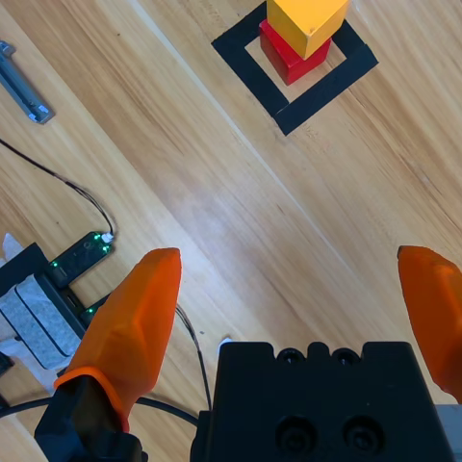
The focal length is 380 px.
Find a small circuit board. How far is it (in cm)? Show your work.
Pixel: (68, 261)
Edge pixels: (52, 279), (111, 234)
Size in the image = sqrt((111 - 52)^2 + (279 - 234)^2) = 74 px
Real size: about 6.3 cm
Depth = focal length * real size / size in the image = 380 * 6.3 / 74 = 32.4 cm
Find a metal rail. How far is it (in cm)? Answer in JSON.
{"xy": [6, 67], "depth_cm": 30.5}
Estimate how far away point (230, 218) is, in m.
0.329
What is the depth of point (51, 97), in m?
0.321
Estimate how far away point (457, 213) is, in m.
0.331
